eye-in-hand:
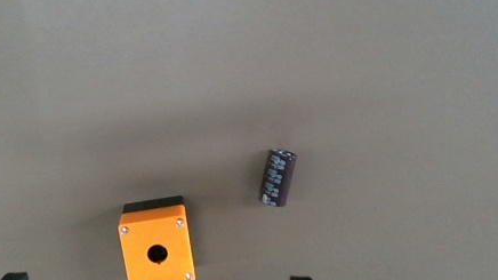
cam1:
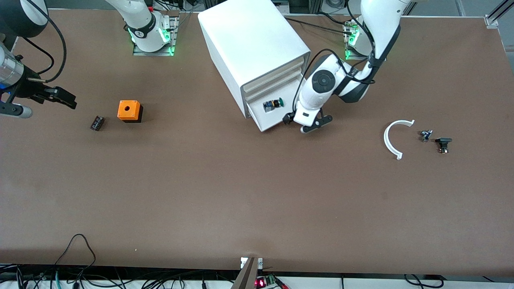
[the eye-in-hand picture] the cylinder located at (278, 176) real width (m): 0.033
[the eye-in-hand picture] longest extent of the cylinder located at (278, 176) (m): 0.066
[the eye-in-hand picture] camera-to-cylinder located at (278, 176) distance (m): 0.503
